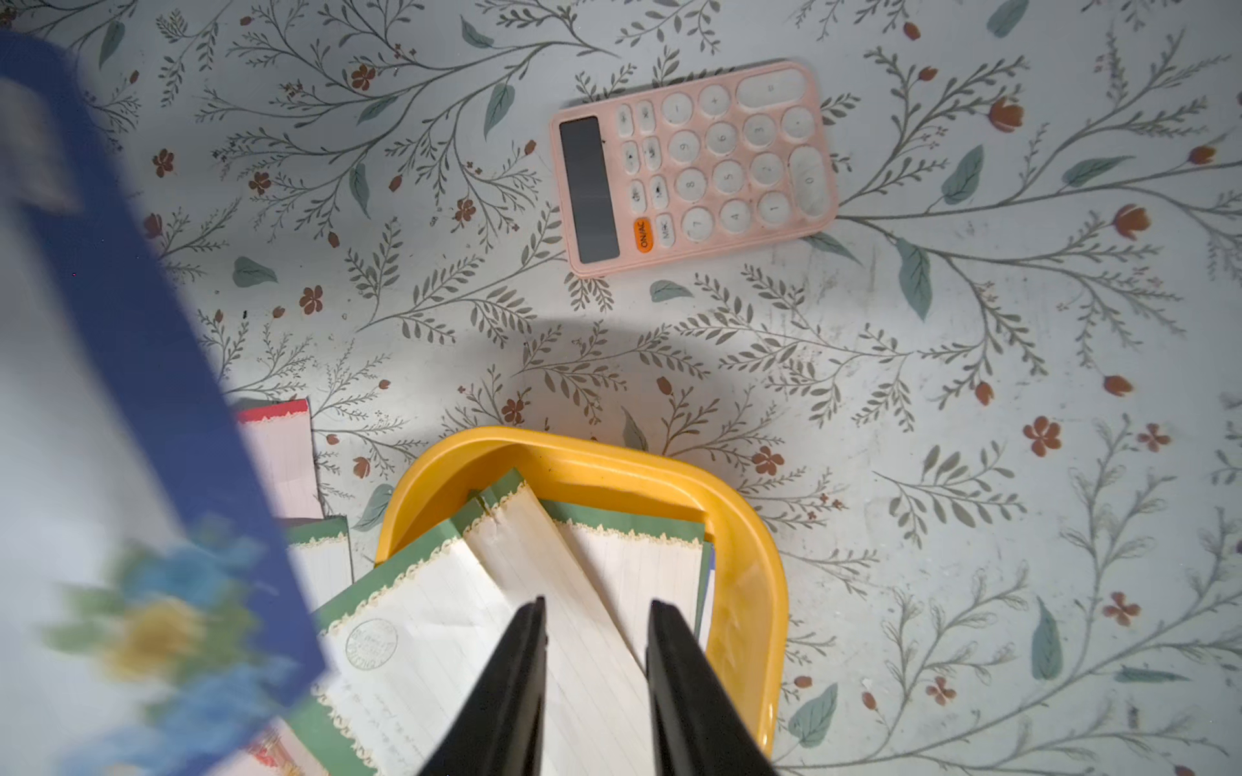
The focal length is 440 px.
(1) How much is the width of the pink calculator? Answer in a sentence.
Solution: Width-wise, the pink calculator comes in at 8.7 centimetres.
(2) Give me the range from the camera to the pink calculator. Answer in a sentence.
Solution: In this image, the depth of the pink calculator is roughly 22.6 centimetres.
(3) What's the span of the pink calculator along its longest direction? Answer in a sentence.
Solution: Tip to tip, the pink calculator measures about 14.0 centimetres.
